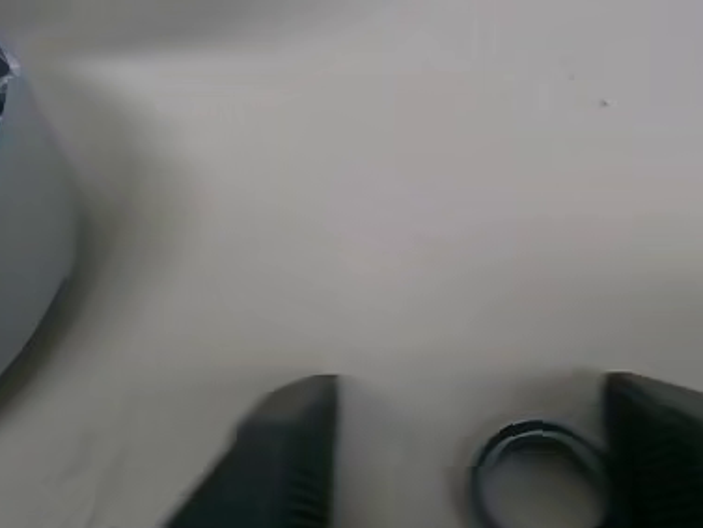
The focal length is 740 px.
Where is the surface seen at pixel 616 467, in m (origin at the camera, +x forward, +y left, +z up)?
(0.090, -0.033, -0.025)

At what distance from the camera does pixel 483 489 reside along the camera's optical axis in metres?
0.093

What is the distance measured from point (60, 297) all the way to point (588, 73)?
10.3 centimetres

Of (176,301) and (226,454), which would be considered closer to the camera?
(226,454)

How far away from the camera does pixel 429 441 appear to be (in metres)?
0.098

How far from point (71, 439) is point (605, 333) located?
7.6 cm

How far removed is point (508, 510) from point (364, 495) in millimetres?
18

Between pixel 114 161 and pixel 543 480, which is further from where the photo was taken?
pixel 114 161

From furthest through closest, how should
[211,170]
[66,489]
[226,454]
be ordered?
1. [211,170]
2. [66,489]
3. [226,454]

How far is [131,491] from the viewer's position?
0.097 metres

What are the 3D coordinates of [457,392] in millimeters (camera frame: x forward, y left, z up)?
(102, -15, -18)

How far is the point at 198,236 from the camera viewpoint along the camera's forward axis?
123 mm

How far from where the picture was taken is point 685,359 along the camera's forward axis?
101mm

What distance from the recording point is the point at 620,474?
8.8 cm

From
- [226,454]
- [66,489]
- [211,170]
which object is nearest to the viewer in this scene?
[226,454]

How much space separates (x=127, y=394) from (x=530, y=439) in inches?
2.23

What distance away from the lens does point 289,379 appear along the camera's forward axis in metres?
0.105

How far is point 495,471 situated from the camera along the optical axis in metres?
0.094

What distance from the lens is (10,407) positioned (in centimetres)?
10.6

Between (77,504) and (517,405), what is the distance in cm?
6.0

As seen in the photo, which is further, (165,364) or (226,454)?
(165,364)

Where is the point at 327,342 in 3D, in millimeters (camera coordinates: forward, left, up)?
(109, 4, -12)

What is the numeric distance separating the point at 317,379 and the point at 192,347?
0.069 ft
